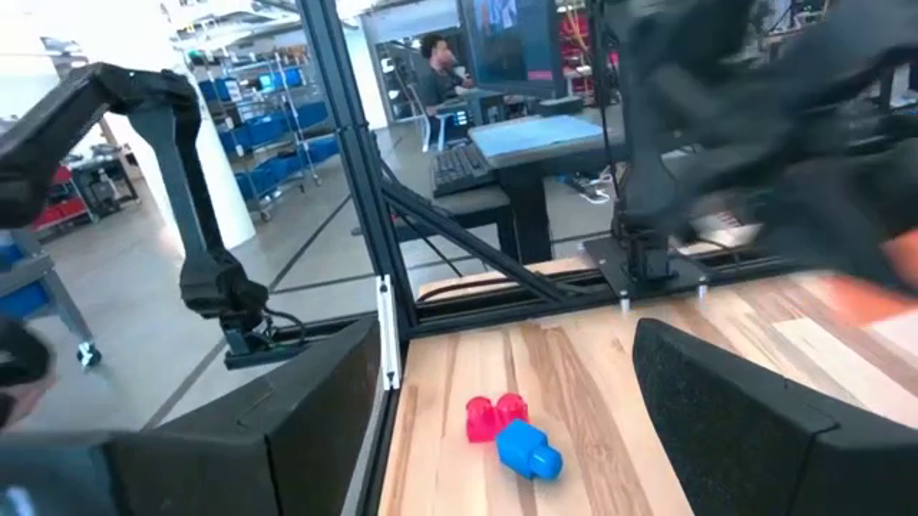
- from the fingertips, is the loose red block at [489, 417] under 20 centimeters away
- nope
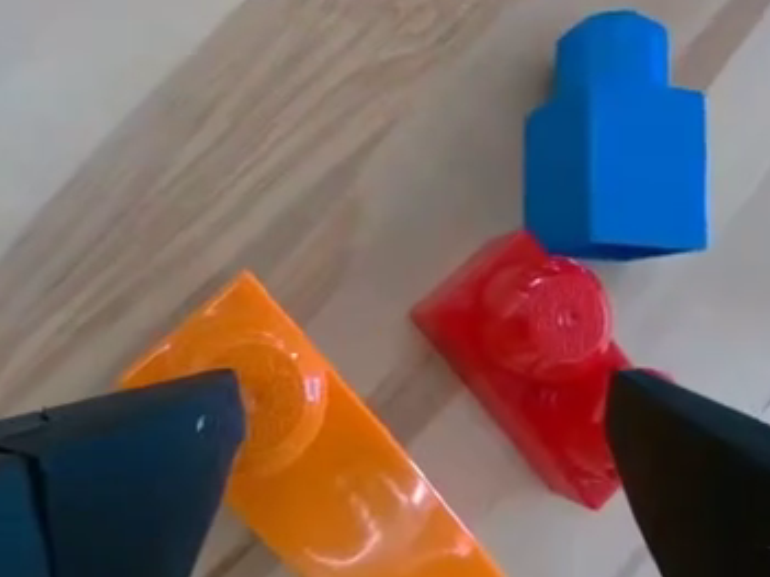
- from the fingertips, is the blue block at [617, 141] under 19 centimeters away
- yep
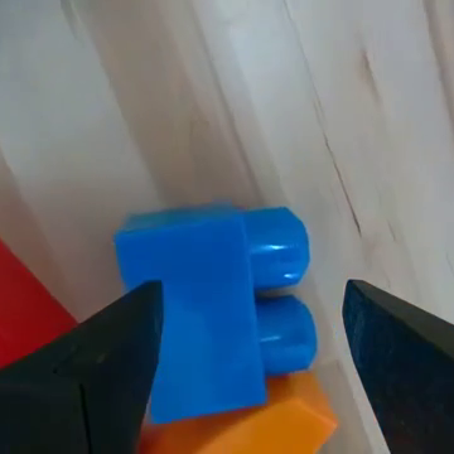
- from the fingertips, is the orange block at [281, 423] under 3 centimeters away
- nope
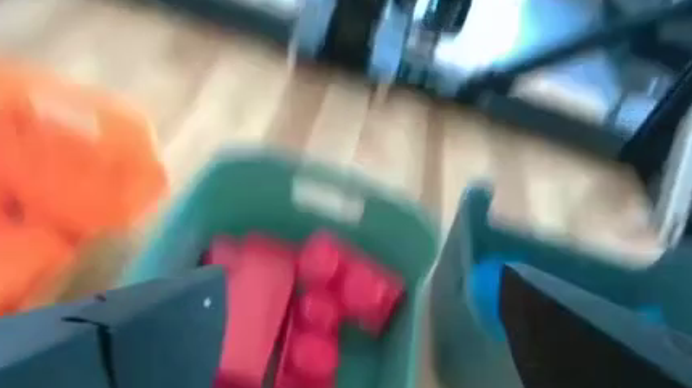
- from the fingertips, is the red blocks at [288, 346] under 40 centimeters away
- yep
